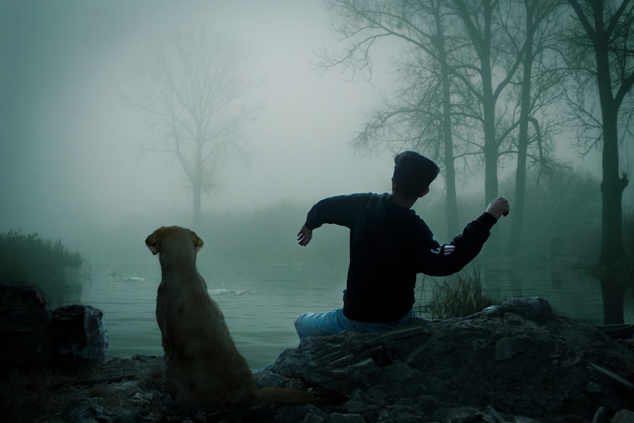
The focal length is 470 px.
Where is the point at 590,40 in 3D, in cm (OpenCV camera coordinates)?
(663, -413, 1136)

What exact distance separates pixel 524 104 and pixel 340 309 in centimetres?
1439

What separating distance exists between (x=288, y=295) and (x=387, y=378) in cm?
621

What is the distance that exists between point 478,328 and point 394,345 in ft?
1.83

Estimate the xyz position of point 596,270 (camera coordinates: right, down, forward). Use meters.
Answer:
(6.31, 1.33, 10.59)

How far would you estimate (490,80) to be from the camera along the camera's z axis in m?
15.7

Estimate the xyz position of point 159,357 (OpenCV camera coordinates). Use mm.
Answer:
(-1550, 1435, 4613)

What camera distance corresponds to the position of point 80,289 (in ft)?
30.4

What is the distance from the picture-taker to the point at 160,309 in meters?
2.41

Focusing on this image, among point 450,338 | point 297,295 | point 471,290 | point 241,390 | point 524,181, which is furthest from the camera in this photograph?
point 524,181

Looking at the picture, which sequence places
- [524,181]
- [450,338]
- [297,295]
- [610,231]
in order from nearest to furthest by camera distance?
[450,338] < [297,295] < [610,231] < [524,181]

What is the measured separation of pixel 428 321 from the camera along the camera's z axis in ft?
10.9

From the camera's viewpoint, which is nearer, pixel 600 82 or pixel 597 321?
pixel 597 321

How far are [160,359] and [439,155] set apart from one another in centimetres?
1286

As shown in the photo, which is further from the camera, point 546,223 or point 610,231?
point 546,223

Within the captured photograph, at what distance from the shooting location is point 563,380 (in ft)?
8.12

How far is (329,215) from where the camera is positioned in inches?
124

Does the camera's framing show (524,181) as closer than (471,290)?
No

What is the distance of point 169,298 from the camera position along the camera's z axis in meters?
2.38

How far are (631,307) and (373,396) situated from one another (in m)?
6.99

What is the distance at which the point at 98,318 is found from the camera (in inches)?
157

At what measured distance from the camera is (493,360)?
2680 millimetres

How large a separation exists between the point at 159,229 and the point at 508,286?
7.86m
